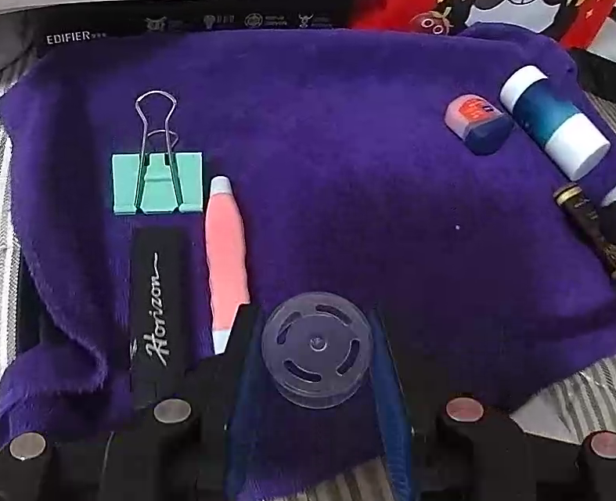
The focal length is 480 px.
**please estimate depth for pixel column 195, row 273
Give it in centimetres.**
Estimated at 19.9 cm.

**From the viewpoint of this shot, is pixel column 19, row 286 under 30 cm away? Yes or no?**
yes

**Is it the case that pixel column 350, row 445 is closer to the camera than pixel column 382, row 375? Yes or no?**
no

